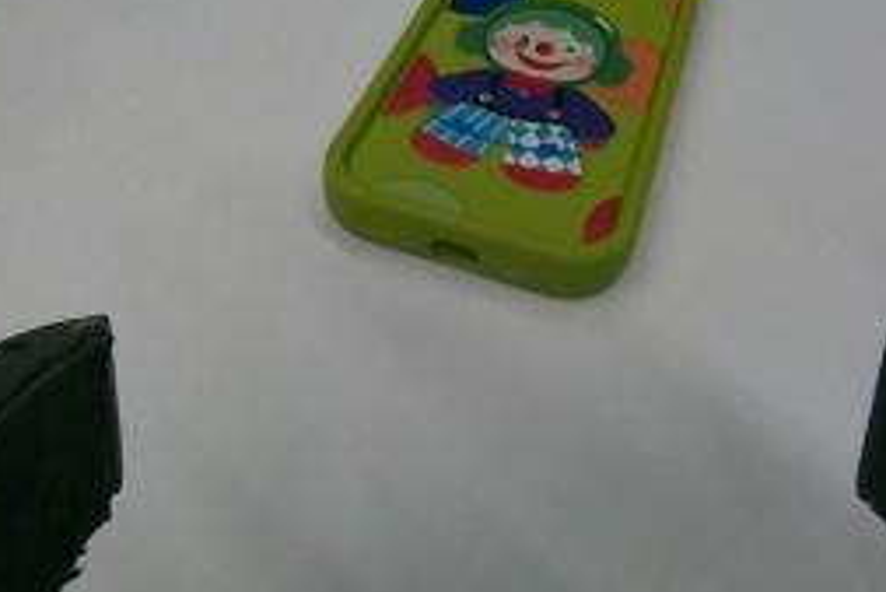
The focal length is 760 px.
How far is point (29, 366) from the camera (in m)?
0.075
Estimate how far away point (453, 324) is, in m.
0.169
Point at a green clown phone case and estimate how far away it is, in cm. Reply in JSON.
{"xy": [492, 152], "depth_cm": 18.6}
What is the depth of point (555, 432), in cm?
15.4
